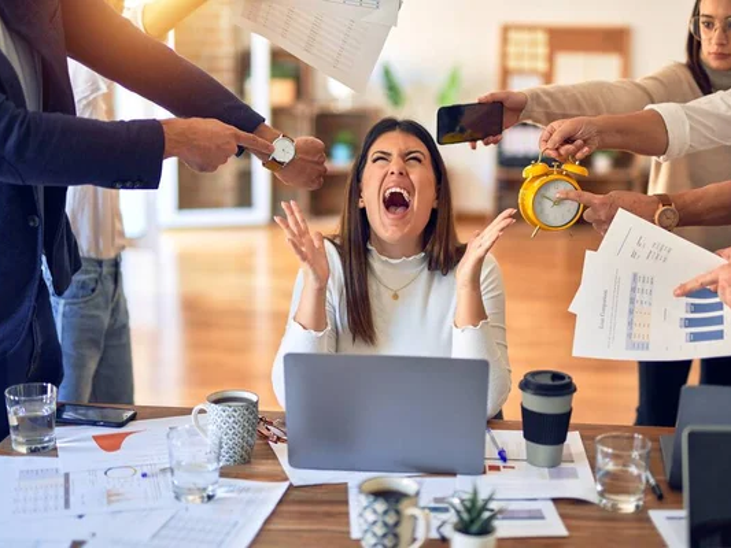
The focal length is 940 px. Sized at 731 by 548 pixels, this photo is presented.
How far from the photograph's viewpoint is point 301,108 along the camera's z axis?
27.3 feet

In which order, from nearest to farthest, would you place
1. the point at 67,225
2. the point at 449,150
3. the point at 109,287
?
the point at 67,225 → the point at 109,287 → the point at 449,150

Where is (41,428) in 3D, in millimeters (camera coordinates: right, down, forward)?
(-553, 264, 1611)

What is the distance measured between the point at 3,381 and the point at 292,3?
1.07 m

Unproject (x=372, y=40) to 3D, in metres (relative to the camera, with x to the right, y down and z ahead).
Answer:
(0.02, -0.54, 2.16)

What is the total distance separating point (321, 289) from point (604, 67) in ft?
23.0

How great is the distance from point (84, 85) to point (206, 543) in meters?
1.58

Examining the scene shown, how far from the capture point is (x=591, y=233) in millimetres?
8013

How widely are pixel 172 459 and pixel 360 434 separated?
0.97 ft

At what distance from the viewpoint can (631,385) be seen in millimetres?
4252

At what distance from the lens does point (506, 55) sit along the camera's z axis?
8.31 meters

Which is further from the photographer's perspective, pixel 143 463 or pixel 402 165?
pixel 402 165

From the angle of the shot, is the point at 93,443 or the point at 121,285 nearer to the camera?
the point at 93,443

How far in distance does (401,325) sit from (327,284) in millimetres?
237

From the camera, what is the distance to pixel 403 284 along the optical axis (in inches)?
82.9

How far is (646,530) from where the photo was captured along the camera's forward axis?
132cm

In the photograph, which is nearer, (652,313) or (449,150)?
(652,313)

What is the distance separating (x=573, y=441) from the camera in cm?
165

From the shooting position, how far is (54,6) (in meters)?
1.75

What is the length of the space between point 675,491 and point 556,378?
0.84 ft

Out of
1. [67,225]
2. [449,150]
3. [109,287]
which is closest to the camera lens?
[67,225]

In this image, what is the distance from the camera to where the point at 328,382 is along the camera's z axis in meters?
1.48

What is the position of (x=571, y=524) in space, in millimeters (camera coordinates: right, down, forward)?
(298, 362, 1349)
